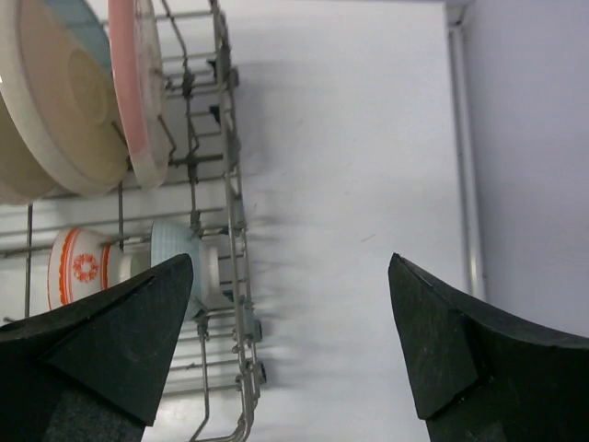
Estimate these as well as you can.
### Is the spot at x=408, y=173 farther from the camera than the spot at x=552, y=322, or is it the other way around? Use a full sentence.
In this photo, of the spot at x=408, y=173 and the spot at x=552, y=322, the more distant one is the spot at x=408, y=173.

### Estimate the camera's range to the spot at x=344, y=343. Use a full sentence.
Along the camera's viewing axis, the spot at x=344, y=343 is 43.5 cm out.

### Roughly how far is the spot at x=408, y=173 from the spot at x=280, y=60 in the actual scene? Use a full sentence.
The distance of the spot at x=408, y=173 from the spot at x=280, y=60 is about 24.0 cm.

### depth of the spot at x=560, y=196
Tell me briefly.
The depth of the spot at x=560, y=196 is 35.1 cm.

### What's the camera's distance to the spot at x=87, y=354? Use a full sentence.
From the viewpoint of this photo, the spot at x=87, y=354 is 7.9 cm away.

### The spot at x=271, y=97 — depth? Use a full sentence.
The estimated depth of the spot at x=271, y=97 from the camera is 50.0 cm.

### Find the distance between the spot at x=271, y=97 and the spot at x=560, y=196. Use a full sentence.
A straight line from the spot at x=271, y=97 to the spot at x=560, y=196 would be 36.1 cm long.

